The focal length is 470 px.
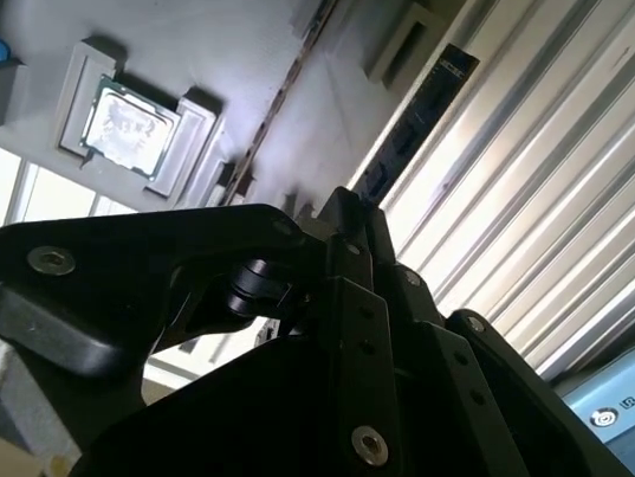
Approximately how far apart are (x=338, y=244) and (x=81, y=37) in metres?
0.171

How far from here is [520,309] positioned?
28.9 cm

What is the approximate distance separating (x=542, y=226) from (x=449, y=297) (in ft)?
0.224

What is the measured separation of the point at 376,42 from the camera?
0.207 meters

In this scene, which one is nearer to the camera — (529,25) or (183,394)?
(183,394)

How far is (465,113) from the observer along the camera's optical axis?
22.9 cm

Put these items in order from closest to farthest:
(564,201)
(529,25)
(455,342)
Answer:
1. (455,342)
2. (529,25)
3. (564,201)

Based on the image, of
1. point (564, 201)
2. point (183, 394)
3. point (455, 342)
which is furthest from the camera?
point (564, 201)

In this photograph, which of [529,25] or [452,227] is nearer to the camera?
[529,25]

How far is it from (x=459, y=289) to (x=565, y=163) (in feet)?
0.306

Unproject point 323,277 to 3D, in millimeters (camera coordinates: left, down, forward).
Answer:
(-1, 9, 105)

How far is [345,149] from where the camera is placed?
0.233 metres

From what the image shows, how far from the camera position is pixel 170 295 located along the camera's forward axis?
0.283 ft

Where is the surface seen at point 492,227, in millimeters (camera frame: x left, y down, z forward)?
(-99, -6, 261)

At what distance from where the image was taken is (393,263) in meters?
0.127

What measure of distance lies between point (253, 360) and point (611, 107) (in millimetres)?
230

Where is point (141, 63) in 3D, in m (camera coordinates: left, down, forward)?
(0.080, -0.080, 0.214)

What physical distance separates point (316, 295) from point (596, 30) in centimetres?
20.1

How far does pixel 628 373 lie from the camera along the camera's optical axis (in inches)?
10.85

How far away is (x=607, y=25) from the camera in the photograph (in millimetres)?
207

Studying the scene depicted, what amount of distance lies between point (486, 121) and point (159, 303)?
20.2cm

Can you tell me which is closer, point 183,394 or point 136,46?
point 183,394

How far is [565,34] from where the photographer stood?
0.688 feet
